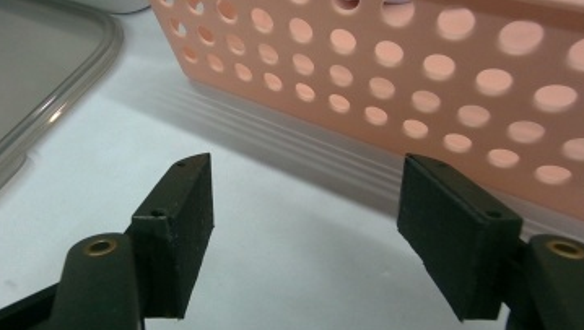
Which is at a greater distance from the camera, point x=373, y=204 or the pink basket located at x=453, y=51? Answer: Point x=373, y=204
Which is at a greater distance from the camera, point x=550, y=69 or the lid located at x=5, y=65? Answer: The lid located at x=5, y=65
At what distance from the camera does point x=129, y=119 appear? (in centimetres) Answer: Approximately 17.3 centimetres
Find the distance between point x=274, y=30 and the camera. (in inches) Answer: Approximately 4.8 inches
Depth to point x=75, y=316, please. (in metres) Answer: Approximately 0.049 metres
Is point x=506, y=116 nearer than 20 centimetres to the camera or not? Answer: Yes
